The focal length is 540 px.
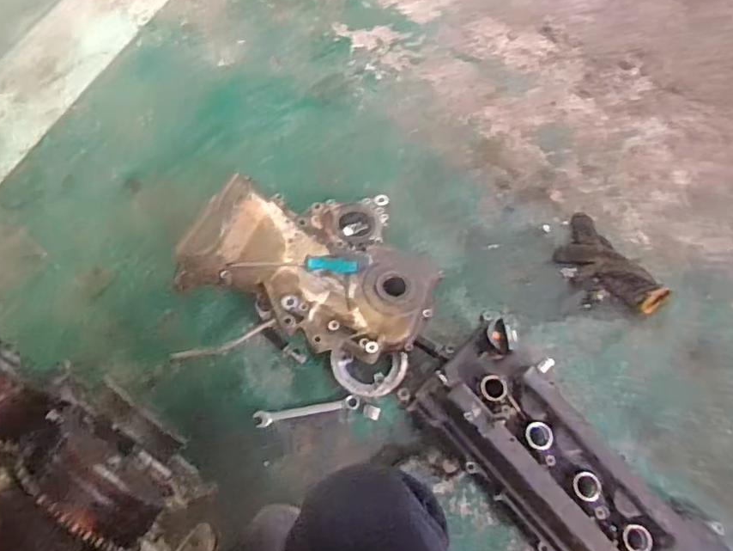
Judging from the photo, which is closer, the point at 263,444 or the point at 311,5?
the point at 263,444

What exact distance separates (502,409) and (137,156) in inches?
31.48

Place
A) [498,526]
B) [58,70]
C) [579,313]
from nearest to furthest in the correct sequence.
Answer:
[498,526]
[579,313]
[58,70]

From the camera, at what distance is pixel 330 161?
1.053m

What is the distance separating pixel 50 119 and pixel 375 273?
74.2 centimetres

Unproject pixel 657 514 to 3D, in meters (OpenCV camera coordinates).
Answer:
(0.390, 0.323, 0.784)

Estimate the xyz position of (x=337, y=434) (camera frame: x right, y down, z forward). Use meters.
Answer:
(-0.050, 0.251, 0.859)

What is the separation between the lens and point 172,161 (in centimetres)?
102.1

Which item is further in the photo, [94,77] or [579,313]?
[94,77]

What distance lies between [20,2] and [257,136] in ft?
2.219

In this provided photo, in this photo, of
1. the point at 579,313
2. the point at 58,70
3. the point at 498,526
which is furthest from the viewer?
the point at 58,70

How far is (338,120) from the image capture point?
107.4 cm

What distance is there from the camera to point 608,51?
125.2 centimetres

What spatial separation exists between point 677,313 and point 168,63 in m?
1.085

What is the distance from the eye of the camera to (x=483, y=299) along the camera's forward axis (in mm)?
987

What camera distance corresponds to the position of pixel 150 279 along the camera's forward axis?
0.929 m

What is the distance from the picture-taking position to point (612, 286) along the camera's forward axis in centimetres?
101.3

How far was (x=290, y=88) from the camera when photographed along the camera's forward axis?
107.5cm

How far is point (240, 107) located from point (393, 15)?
0.390 m

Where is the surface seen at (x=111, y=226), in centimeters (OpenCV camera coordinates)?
(-47.8, -9.1, 96.3)

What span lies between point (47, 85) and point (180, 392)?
0.728 m

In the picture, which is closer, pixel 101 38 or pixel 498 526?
pixel 498 526

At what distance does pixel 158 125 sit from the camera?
1040mm
